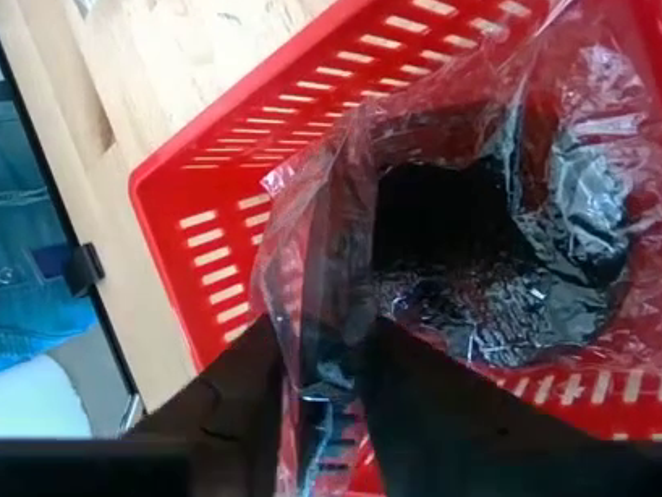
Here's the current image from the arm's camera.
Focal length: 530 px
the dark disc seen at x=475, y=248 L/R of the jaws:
right
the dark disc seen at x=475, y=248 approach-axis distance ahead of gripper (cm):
2.5
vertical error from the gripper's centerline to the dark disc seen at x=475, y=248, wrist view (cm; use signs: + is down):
-1.0
